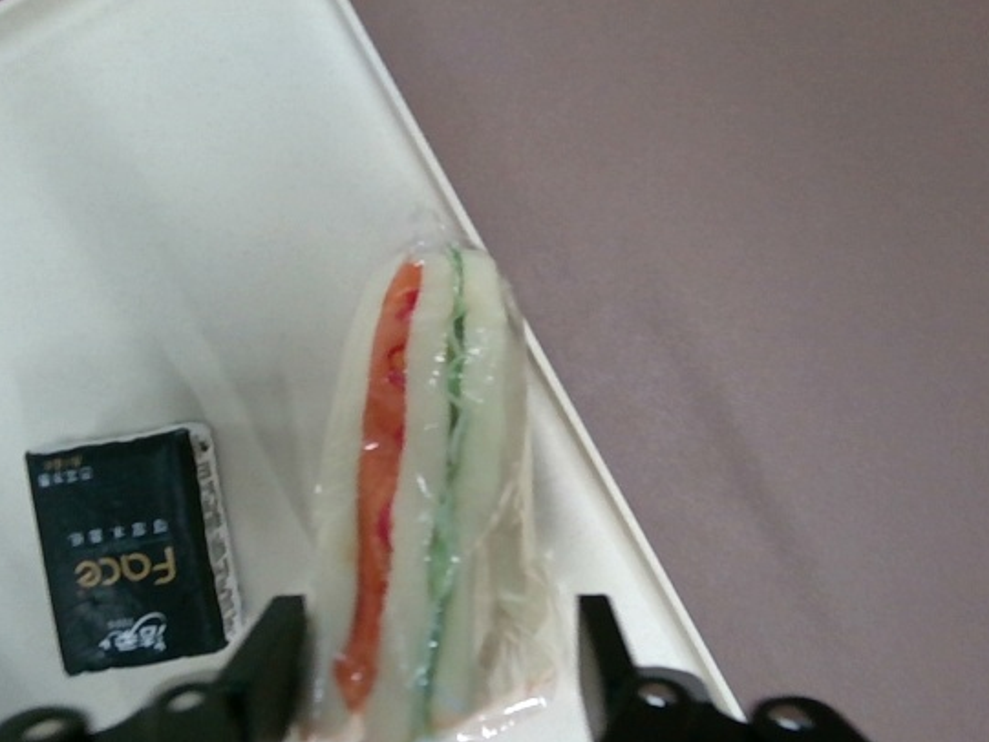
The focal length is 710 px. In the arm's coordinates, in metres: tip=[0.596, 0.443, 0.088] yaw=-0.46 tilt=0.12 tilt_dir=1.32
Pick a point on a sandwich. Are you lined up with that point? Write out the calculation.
Sandwich: pixel (430, 507)
Spot straight below the gripper: (448, 610)
Offset right in the picture ≈ -0.005 m
Offset up in the picture ≈ 0.022 m
Picture right, in the arm's axes = (cos(yaw), sin(yaw)) = (cos(-0.46), sin(-0.46)) = (0.896, -0.444)
Picture up, in the arm's axes = (-sin(yaw), cos(yaw)) = (0.444, 0.896)
Move = offset right * picture right + offset up * picture up = -0.005 * (0.896, -0.444) + 0.022 * (0.444, 0.896) = (0.005, 0.022) m
Target = tip + move = (0.596, 0.443) + (0.005, 0.022) = (0.601, 0.465) m
Distance to move = sqrt(0.005^2 + 0.022^2) = 0.023 m
Lined up (within 0.02 m)? 0.023 >= 0.02, so no
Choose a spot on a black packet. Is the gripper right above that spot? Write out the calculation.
Black packet: pixel (127, 551)
Spot straight below the gripper: (448, 610)
Offset right in the picture ≈ -0.107 m
Offset up in the picture ≈ 0.000 m
Picture right, in the arm's axes = (cos(yaw), sin(yaw)) = (cos(-0.46), sin(-0.46)) = (0.896, -0.444)
Picture up, in the arm's axes = (-sin(yaw), cos(yaw)) = (0.444, 0.896)
Move = offset right * picture right + offset up * picture up = -0.107 * (0.896, -0.444) + 0.000 * (0.444, 0.896) = (-0.096, 0.048) m
Target = tip + move = (0.596, 0.443) + (-0.096, 0.048) = (0.500, 0.491) m
Distance to move = sqrt((-0.096)^2 + 0.048^2) = 0.107 m
Lined up (within 0.02 m)? 0.107 >= 0.02, so no
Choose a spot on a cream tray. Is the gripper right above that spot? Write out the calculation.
Cream tray: pixel (138, 249)
Spot straight below the gripper: (448, 610)
Offset right in the picture ≈ -0.115 m
Offset up in the picture ≈ 0.100 m
Picture right, in the arm's axes = (cos(yaw), sin(yaw)) = (cos(-0.46), sin(-0.46)) = (0.896, -0.444)
Picture up, in the arm's axes = (-sin(yaw), cos(yaw)) = (0.444, 0.896)
Move = offset right * picture right + offset up * picture up = -0.115 * (0.896, -0.444) + 0.100 * (0.444, 0.896) = (-0.059, 0.141) m
Target = tip + move = (0.596, 0.443) + (-0.059, 0.141) = (0.537, 0.584) m
Distance to move = sqrt((-0.059)^2 + 0.141^2) = 0.153 m
Lined up (within 0.02 m)? 0.153 >= 0.02, so no
